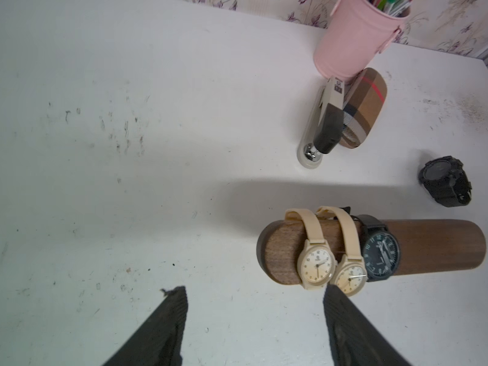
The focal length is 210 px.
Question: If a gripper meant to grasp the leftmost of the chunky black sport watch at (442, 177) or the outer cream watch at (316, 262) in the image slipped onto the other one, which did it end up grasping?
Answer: the chunky black sport watch

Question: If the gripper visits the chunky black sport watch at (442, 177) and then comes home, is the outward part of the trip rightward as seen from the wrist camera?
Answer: yes

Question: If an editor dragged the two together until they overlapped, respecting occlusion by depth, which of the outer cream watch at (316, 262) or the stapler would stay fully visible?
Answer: the outer cream watch

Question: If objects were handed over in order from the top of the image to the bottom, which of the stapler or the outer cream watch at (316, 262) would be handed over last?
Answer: the outer cream watch

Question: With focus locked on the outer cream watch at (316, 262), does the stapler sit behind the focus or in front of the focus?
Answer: behind the focus

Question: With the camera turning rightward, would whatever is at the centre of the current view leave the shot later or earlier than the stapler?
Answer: earlier

